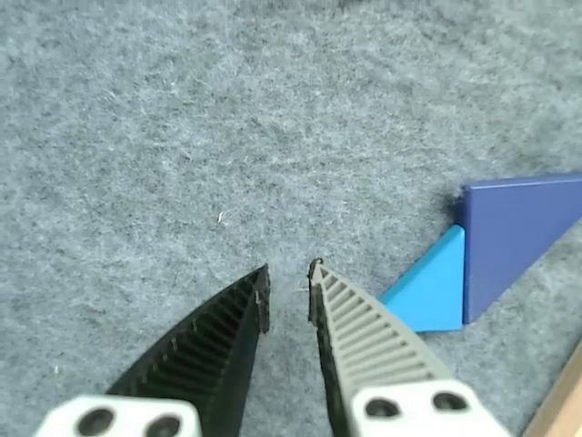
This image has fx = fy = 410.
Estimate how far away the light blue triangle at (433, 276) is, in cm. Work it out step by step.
Physical span: about 2.0 cm
Opposite edges: (418, 260), (462, 306)
Span in the image = sqrt((462 - 418)^2 + (306 - 260)^2) = 64 px
Distance = focal length * physical span / span in the image = 410 * 2.0 / 64 = 12.8 cm
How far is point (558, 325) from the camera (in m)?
0.14
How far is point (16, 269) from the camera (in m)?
0.14
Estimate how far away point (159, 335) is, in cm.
14.6
